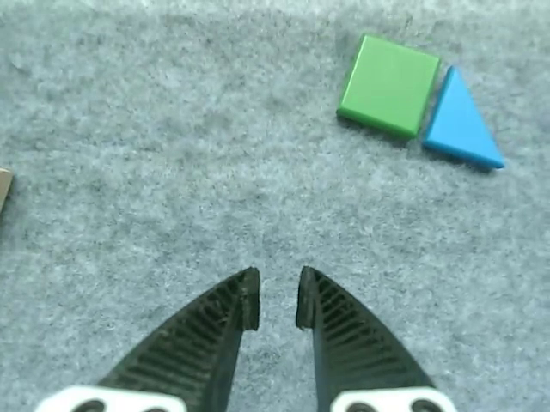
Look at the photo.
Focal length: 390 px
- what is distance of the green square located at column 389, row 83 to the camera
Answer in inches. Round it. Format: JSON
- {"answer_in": 7}
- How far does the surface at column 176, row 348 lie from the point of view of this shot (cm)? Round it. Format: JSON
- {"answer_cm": 9}
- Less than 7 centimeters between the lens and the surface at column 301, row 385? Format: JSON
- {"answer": false}
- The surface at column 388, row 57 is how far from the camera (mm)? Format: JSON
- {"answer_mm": 167}
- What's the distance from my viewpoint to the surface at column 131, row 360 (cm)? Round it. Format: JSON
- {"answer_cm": 9}
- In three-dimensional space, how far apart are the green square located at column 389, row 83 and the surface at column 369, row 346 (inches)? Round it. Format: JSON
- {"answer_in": 5}
